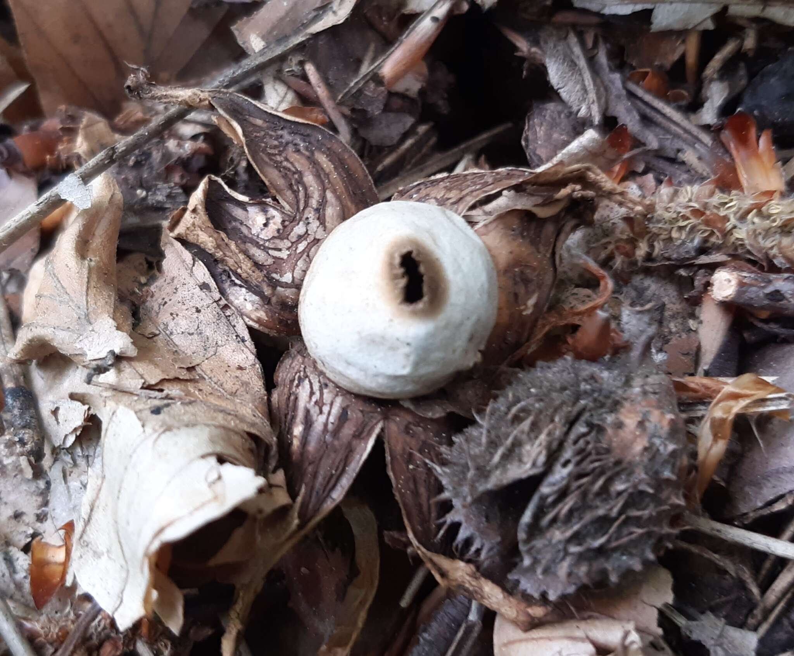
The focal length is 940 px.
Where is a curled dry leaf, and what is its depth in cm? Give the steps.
Position in the image: (154, 412)
Edge pixels: (109, 180), (179, 625)
Size in pixels = sqrt((179 - 109)^2 + (625 - 180)^2) = 450 px
Real size ≈ 4.2 cm
Depth = focal length * real size / size in pixels = 940 * 4.2 / 450 = 8.8 cm
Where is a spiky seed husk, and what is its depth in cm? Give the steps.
Position in the image: (568, 477)
Edge pixels: (468, 558), (670, 386)
Size in pixels = sqrt((670 - 468)^2 + (558 - 386)^2) = 265 px
Real size ≈ 2.2 cm
Depth = focal length * real size / size in pixels = 940 * 2.2 / 265 = 7.8 cm
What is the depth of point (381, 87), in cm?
11.3
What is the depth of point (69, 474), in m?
0.102
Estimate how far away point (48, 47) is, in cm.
12.4
